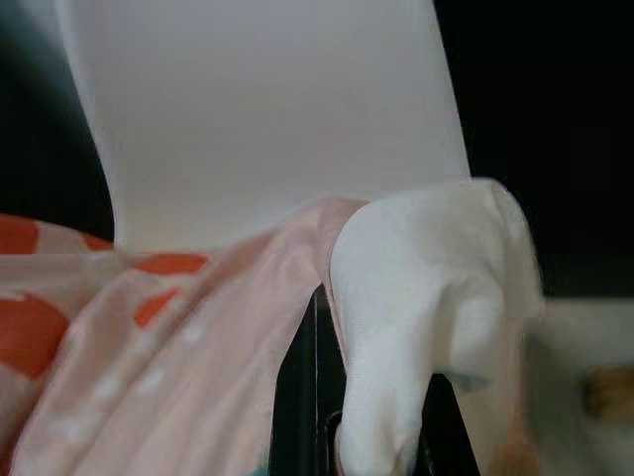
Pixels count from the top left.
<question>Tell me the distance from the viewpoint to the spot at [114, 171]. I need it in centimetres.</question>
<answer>Roughly 44.9 cm.</answer>
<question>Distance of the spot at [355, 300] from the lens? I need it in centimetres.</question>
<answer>About 7.8 cm from the camera.</answer>
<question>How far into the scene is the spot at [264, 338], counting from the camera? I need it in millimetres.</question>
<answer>118 mm or so.</answer>
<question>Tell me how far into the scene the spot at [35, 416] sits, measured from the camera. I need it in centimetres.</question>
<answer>That's 15.1 cm.</answer>
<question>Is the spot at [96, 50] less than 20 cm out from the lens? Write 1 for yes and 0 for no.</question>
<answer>0</answer>
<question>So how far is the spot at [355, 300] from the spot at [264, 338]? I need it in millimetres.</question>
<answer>It comes to 50 mm.</answer>
